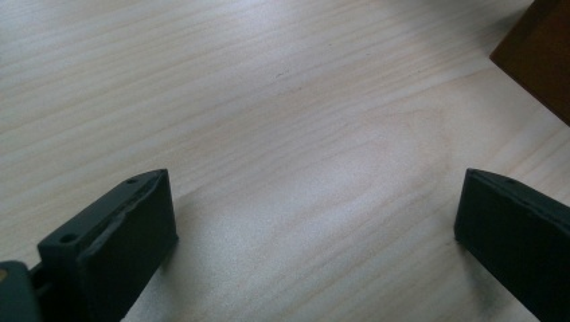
Input: The box located at <541, 54> and the spot at pixel <194, 32>: which of them is farther from the lens? Answer in a sentence.
Output: That would be the spot at pixel <194, 32>.
Input: Let me check the distance from the spot at pixel <276, 263> to the box located at <541, 54>. I need it in mm. A rough figure will do. Tell me briefly.
Output: Close to 130 mm.
Input: Which one is deeper in the image, the spot at pixel <71, 140> or the spot at pixel <276, 263>? Tell me briefly.
Output: Probably the spot at pixel <71, 140>.
Input: Give the 3D distance separating the spot at pixel <71, 140> and the spot at pixel <441, 69>. I need it in mm. A rough figure will do. Tell me briefly.
Output: 158 mm or so.
Input: Depth order question: does the spot at pixel <188, 171> come after the spot at pixel <441, 69> going away from the camera?
Output: No
Input: Tell me how far into the scene the spot at pixel <408, 89> sits, measured from the camera. I need it in mm. A rough figure will do. Answer in a sentence.
Output: That's 124 mm.
Input: I'd like the distance from the camera to the spot at pixel <425, 35>. I need it in mm. A rough figure will do. Tell me briefly.
Output: Depth: 139 mm.
